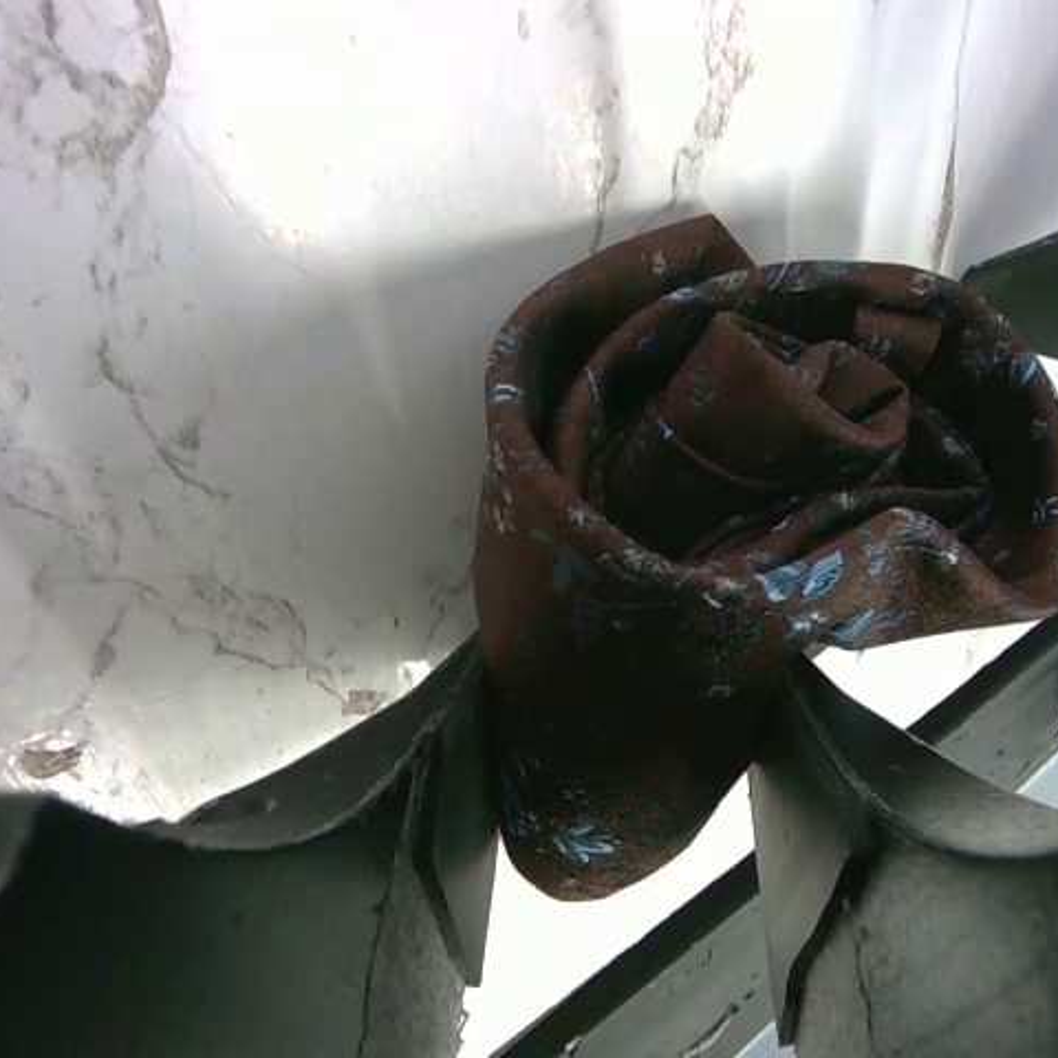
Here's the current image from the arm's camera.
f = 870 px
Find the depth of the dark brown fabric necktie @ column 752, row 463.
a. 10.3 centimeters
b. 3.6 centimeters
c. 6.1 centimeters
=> a. 10.3 centimeters
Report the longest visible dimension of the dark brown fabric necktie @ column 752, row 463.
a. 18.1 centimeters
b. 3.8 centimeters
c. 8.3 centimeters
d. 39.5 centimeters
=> c. 8.3 centimeters
